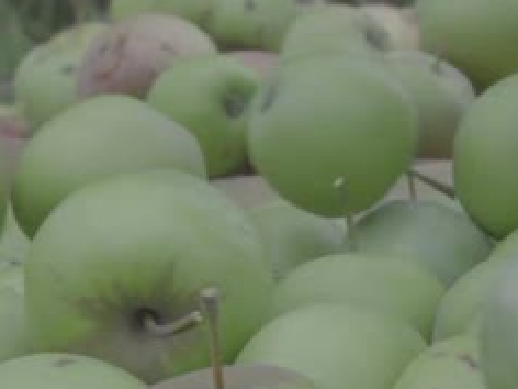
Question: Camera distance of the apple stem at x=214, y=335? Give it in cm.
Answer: About 65.9 cm

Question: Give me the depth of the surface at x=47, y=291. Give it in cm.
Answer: About 74.5 cm

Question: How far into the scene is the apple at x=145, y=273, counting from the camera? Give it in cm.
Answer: About 73.8 cm

